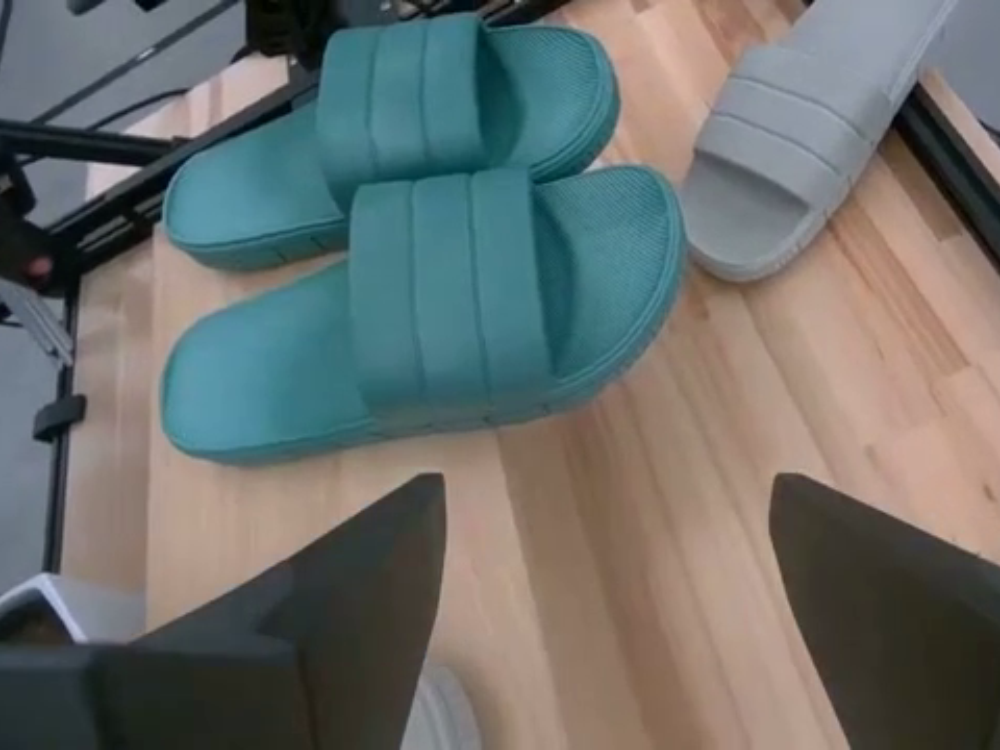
sideways and up-down TCP shift to the grey slide seen at (817, 86):
right by 14.5 cm / up by 7.8 cm
required gripper move to reach the teal slide seen at (451, 96):
left by 5.5 cm / up by 6.8 cm / forward by 22.0 cm
the grey slide seen at (817, 86) ahead of fingertips along the tool axis:
33.9 cm
